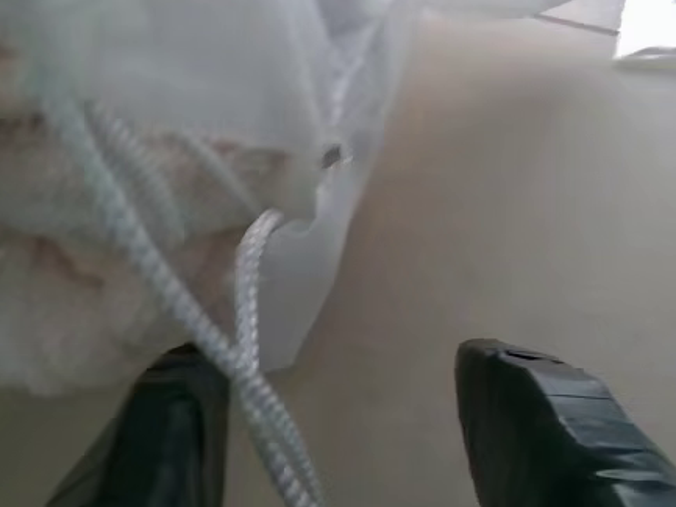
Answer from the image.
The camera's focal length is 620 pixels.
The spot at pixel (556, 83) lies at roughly 20 cm from the camera.
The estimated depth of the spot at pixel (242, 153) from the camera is 9 cm.
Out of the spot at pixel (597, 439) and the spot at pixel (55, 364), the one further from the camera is the spot at pixel (55, 364).
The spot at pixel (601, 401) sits 7 cm from the camera.
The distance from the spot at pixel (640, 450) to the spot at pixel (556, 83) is 16 cm.
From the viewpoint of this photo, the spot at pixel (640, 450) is 7 cm away.
